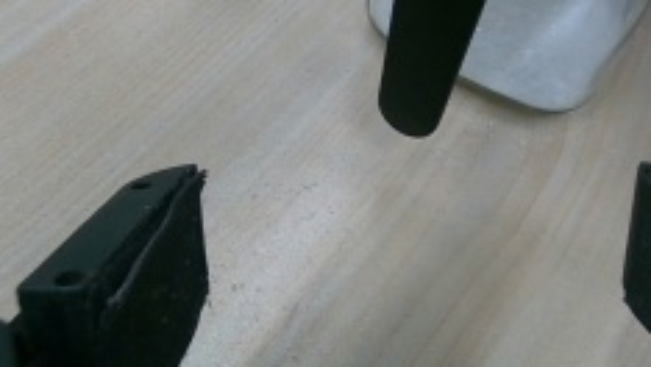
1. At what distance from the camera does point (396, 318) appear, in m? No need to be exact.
0.14 metres.
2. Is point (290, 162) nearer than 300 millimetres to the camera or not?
Yes.
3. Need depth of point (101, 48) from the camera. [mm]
177 millimetres.
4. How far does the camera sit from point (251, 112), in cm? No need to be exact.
17 centimetres.
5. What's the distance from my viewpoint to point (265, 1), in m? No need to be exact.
0.19 metres.
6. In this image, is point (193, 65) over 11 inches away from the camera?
No.
